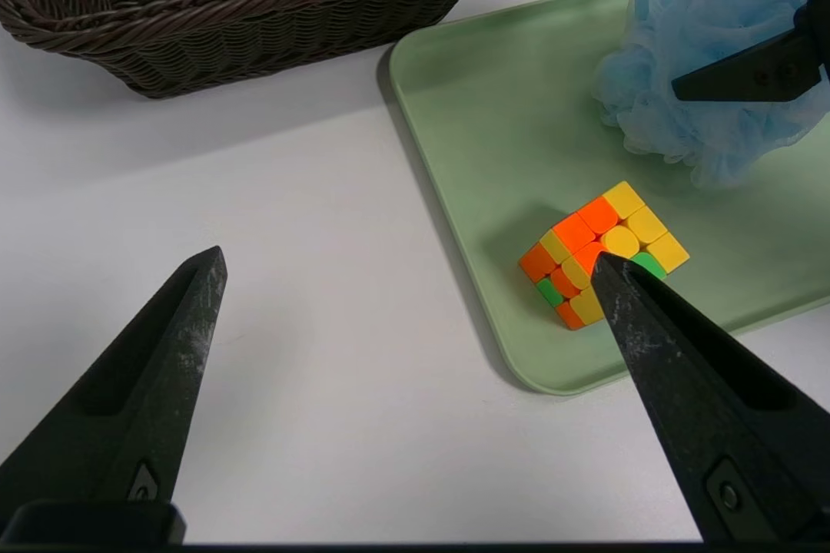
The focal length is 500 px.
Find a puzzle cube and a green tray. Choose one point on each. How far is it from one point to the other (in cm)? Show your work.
Puzzle cube: pixel (617, 227), depth ≈ 26.4 cm
Green tray: pixel (521, 152), depth ≈ 34.0 cm
Gap across the image ≈ 6.6 cm
Depth gap = 34.0 − 26.4 = 7.6 cm
Distance = √(gap across the image² + depth gap²) = √(6.6² + 7.6²) = 10.1 cm
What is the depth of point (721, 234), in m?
0.326
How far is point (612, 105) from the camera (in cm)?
32.8
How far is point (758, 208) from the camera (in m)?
0.333
